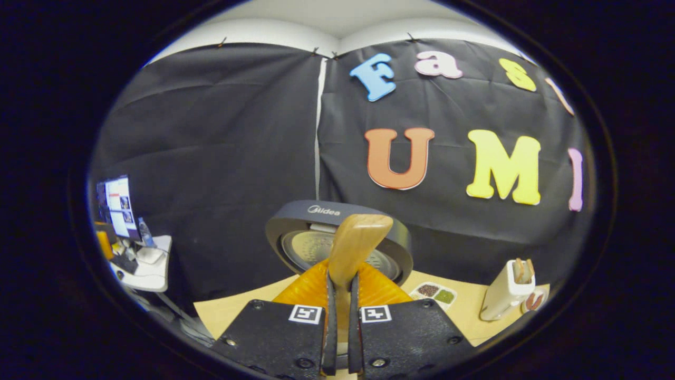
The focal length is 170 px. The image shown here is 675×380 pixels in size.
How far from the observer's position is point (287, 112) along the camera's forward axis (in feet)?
2.632

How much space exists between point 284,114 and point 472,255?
1.198 metres

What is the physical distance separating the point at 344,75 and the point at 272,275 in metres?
1.515

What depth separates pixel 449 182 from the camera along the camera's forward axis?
56.4 centimetres

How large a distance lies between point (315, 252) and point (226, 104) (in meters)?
1.147

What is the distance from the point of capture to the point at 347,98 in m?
0.741

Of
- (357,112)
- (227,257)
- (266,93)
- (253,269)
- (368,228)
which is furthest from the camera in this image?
(253,269)

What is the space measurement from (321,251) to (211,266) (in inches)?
42.15

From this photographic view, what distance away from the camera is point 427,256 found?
0.607 meters

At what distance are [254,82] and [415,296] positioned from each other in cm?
150.9

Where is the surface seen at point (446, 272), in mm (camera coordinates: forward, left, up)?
(545, -464, -385)

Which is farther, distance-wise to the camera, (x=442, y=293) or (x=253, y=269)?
(x=253, y=269)

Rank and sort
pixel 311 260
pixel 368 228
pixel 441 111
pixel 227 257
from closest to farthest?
1. pixel 368 228
2. pixel 311 260
3. pixel 441 111
4. pixel 227 257

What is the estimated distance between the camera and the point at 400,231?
166 millimetres

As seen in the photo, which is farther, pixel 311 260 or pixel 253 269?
pixel 253 269

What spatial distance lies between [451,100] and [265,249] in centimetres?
136.6

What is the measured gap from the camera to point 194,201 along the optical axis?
0.724m

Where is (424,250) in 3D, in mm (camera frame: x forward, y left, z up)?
(617, -361, -275)

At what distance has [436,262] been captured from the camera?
0.580 metres

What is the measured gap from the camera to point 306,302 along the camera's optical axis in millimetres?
78

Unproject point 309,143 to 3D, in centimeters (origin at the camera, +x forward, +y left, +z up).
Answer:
(79.5, 14.5, 28.2)

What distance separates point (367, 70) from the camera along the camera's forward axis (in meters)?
0.647

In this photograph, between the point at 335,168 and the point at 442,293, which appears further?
the point at 335,168
